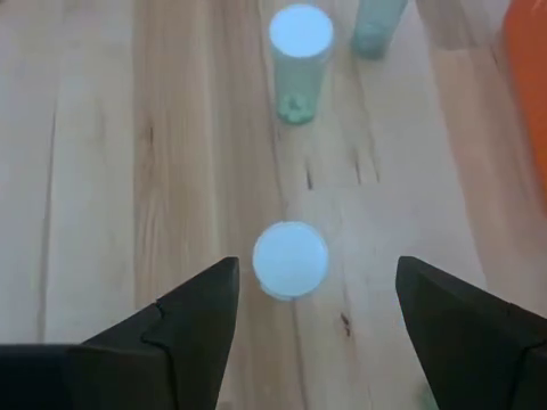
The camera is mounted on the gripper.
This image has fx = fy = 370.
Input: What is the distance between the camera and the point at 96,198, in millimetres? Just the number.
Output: 198
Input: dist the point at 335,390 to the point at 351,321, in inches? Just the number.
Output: 1.3
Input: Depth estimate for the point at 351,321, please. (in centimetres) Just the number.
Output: 18.0
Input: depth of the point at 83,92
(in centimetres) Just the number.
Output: 21.5
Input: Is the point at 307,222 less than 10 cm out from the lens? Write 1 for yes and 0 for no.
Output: 0
